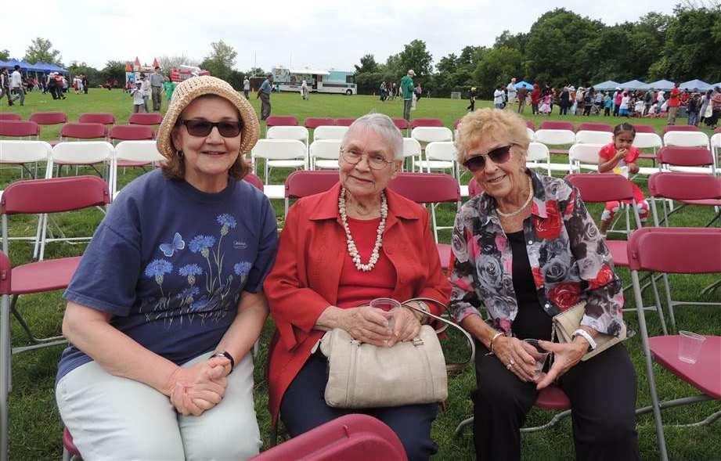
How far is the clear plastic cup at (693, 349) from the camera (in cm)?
256.6
